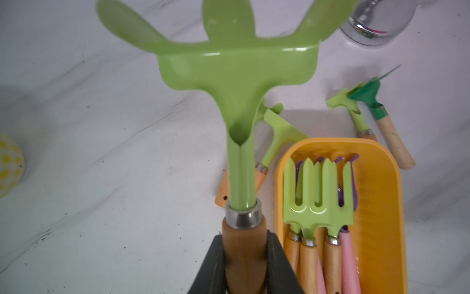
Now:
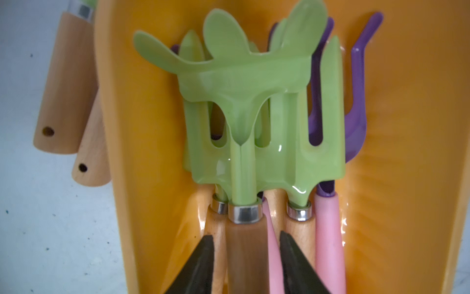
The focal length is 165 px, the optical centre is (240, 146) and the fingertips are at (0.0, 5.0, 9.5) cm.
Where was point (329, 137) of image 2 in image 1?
[346, 202]
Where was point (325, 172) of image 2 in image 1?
[345, 220]
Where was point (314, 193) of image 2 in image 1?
[340, 231]
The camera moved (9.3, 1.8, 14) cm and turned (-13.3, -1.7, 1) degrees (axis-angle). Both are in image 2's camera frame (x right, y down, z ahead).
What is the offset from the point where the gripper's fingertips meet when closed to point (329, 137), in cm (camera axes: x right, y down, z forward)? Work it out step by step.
Same point in image 1: (346, 202)
Lens distortion: small, but non-square pixels can throw off triangulation
Estimated depth ≈ 9.8 cm
Right of the camera = (x − centre x) × depth ÷ focal length = (329 − 240) × 9.8 ÷ 165 = 5.3 cm
Down from the camera = (y − centre y) × depth ÷ focal length = (137 − 146) × 9.8 ÷ 165 = -0.5 cm
Offset = (right, down, depth) − fingertips = (5.3, -0.5, 9.8) − (0.0, 5.0, 9.5) = (5.3, -5.5, 0.3) cm
Would the fingertips close on that exact spot? no
